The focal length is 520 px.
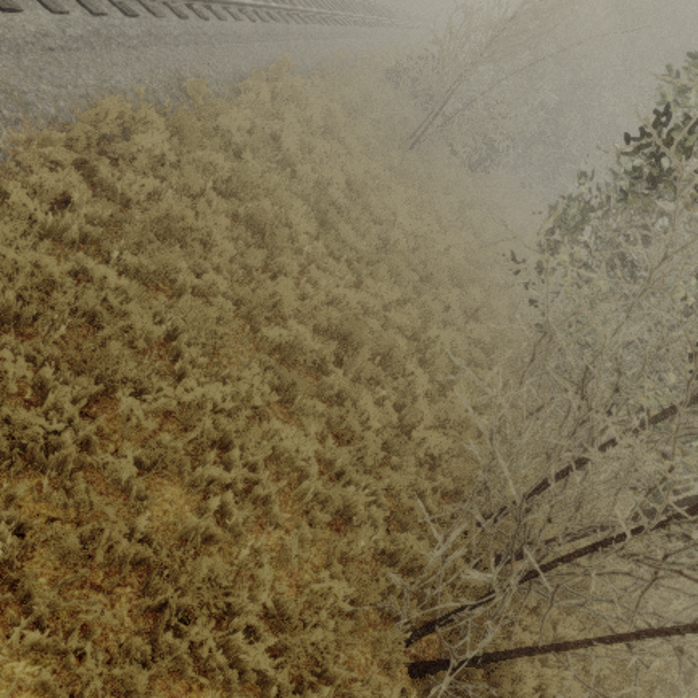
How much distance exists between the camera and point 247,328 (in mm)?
7478

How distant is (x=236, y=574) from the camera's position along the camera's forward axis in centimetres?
523

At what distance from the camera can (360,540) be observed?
5923mm

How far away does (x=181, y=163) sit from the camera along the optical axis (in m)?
9.08

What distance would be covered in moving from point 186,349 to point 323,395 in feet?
7.30

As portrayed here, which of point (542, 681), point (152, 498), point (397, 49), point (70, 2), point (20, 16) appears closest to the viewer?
point (152, 498)

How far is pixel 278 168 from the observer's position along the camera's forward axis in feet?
37.3

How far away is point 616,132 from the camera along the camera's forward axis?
83.2 feet

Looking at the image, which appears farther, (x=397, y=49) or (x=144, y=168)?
(x=397, y=49)

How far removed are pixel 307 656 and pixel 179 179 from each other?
6999mm

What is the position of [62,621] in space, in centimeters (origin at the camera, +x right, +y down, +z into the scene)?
(-227, 219, 415)

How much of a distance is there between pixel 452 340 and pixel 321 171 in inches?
192

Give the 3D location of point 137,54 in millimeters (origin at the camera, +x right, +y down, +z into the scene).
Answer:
(-3776, -5304, 10069)

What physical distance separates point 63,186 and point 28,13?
11.5 feet

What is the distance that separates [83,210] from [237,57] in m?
8.34

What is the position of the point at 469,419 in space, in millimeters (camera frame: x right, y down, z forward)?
(2347, 1383, 9679)

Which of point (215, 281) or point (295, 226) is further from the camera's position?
point (295, 226)

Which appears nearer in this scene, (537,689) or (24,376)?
(24,376)

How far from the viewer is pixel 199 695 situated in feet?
14.2

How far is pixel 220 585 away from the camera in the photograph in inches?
197

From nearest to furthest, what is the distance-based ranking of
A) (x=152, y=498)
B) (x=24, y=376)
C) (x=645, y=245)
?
(x=152, y=498) < (x=24, y=376) < (x=645, y=245)

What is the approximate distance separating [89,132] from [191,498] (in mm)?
5469

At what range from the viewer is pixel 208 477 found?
18.4 feet
